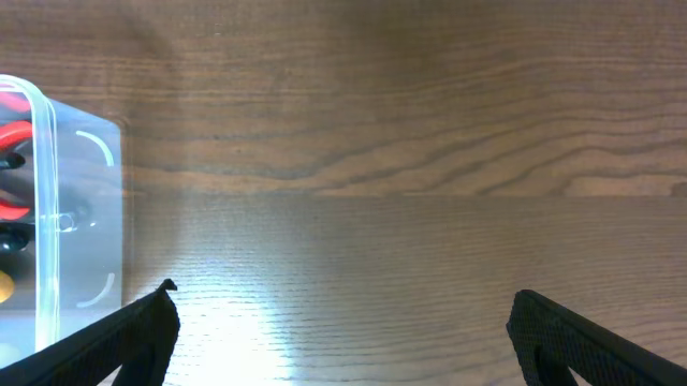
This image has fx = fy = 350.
fingertip-to-container seen at x=39, y=187 lateral offset (centimeters; positive means right) = -16.9
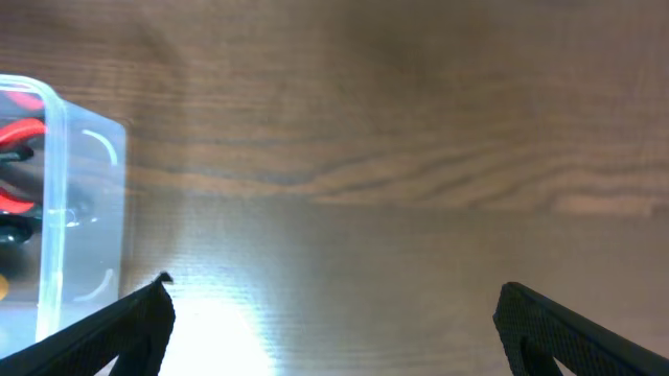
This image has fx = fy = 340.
fingertip-to-container seen at x=59, y=269 lateral offset (centimeters; count right as positive) = -16.2
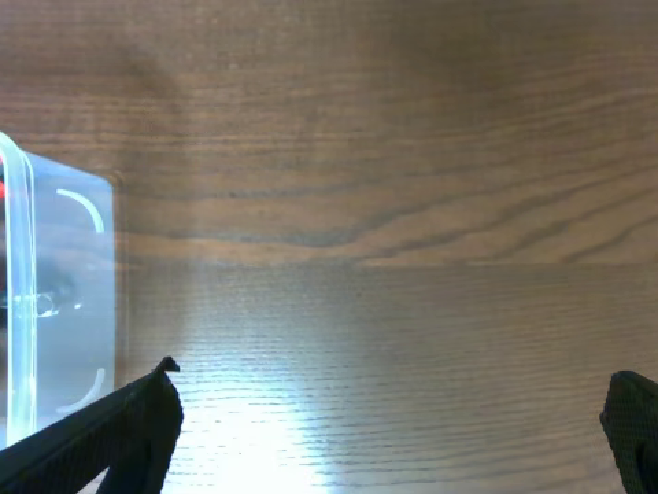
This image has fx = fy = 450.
fingertip-to-container seen at x=65, y=254 lateral offset (centimeters; count right as positive) = -21.3
